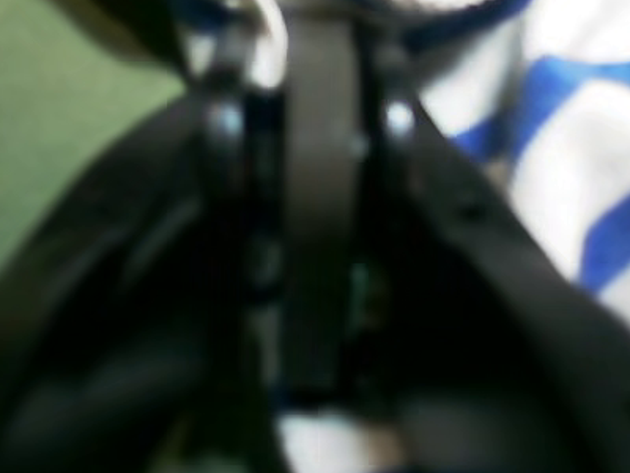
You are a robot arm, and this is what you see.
Question: Give me the depth of pixel (107, 128). Report lengths in inches.
Answer: 4.6

Question: Does the gap between the lens and pixel (380, 22) exceed 1.9 in? (Y/N)
Answer: Y

Question: is pixel (229, 194) behind pixel (44, 388) depth-wise
(Y/N)
Answer: Y

Question: What is the Euclidean distance between pixel (44, 388) and pixel (489, 229), in inches?
Answer: 1.7

Question: Pixel (229, 194) from pixel (159, 114), distance, in inches?
Answer: 0.5

